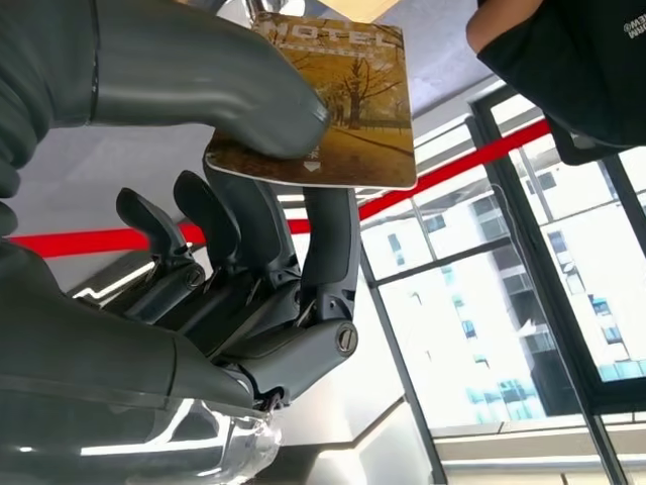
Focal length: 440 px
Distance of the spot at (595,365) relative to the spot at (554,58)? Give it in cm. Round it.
302

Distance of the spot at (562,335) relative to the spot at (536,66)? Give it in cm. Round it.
285

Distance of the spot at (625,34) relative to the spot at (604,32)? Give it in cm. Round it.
3

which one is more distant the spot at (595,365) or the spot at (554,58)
spot at (595,365)

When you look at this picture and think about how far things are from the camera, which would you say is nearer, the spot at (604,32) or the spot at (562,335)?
spot at (604,32)

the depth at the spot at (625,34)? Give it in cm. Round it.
66

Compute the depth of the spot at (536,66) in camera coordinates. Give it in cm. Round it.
71

